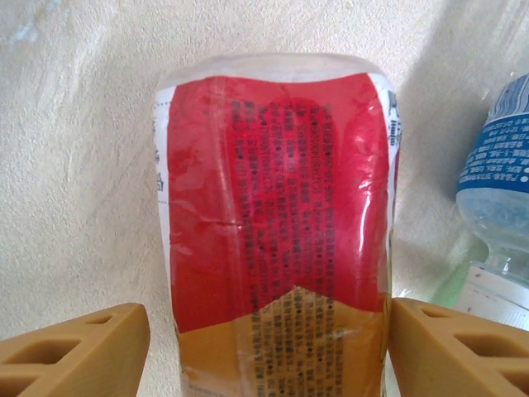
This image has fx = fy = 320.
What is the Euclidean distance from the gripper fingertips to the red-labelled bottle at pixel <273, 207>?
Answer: roughly 1.7 inches
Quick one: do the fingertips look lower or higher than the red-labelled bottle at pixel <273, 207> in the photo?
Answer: lower
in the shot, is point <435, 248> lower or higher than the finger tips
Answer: higher
